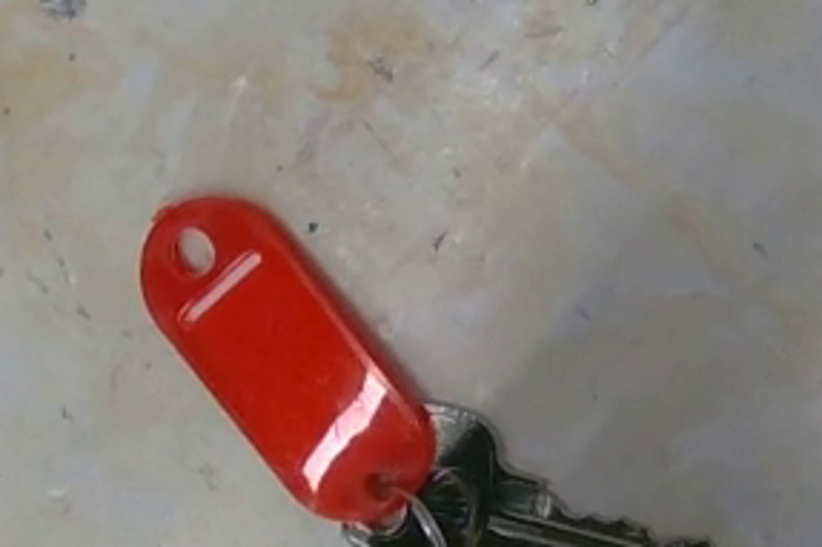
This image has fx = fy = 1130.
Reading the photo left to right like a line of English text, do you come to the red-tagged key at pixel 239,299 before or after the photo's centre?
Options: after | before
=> before
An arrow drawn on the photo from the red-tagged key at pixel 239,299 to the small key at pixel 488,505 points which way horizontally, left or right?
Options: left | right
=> right
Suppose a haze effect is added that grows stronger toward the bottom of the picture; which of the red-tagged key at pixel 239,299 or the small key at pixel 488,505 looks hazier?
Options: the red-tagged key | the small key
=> the small key
